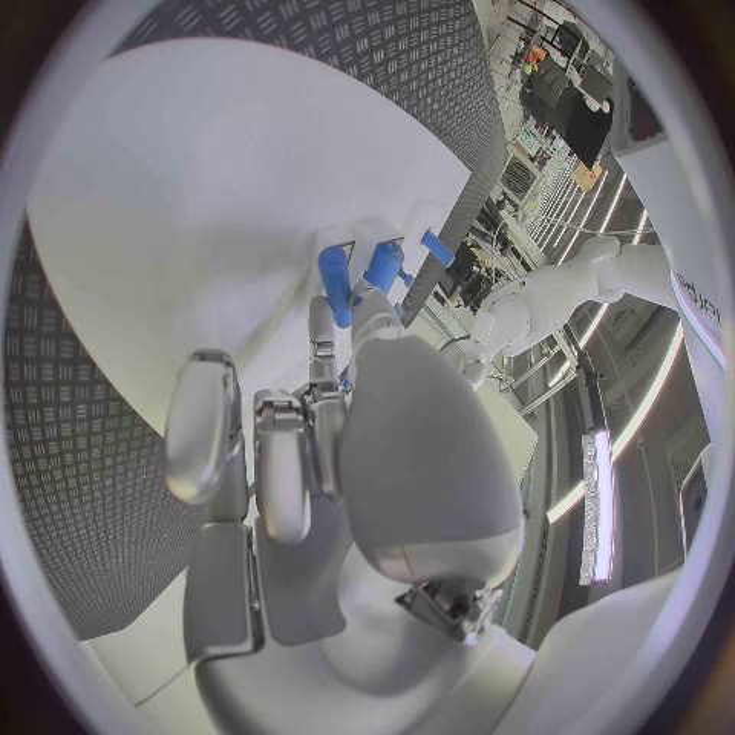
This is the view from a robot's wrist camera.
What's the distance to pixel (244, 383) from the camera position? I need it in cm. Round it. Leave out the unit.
13

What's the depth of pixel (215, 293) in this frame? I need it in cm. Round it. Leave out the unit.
7

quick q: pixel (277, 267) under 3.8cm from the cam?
no

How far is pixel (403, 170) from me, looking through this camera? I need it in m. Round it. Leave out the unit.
0.12

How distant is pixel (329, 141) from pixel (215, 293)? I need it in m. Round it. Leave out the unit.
0.07

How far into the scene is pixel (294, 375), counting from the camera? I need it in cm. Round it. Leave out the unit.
19

